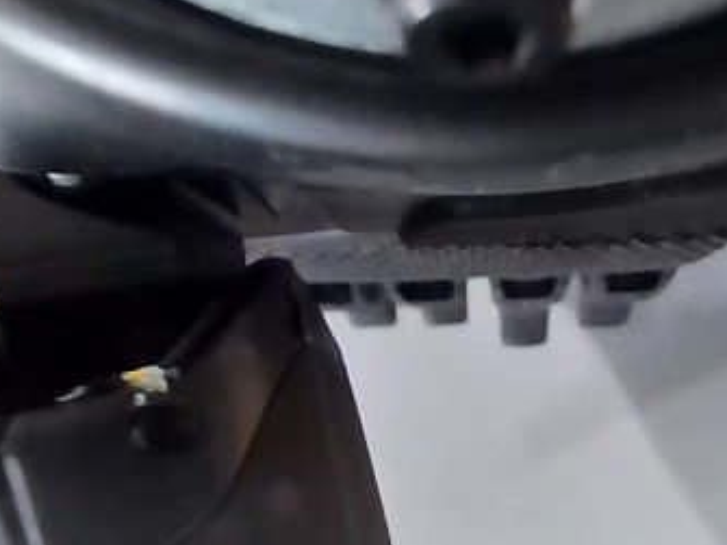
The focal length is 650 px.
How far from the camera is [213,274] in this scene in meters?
0.060

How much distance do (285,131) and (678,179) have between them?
0.037m

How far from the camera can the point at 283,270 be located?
0.217ft

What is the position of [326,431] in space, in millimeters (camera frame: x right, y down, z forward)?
(-4, 15, 60)

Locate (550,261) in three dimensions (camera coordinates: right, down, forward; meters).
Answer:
(0.022, -0.001, 0.078)

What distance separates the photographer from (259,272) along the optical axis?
0.064m

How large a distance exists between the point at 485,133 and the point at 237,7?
0.020m

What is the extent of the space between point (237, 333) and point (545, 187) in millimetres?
29

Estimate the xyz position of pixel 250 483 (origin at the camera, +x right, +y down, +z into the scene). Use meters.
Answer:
(-0.009, 0.018, 0.054)

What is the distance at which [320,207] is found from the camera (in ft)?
0.226

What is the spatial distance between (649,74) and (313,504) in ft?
0.149

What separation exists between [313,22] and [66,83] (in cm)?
1.8

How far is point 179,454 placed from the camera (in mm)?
51

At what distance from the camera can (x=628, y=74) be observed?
0.054 metres

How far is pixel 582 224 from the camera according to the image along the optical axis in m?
0.068

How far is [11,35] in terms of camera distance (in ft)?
0.161

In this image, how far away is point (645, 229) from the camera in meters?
0.069
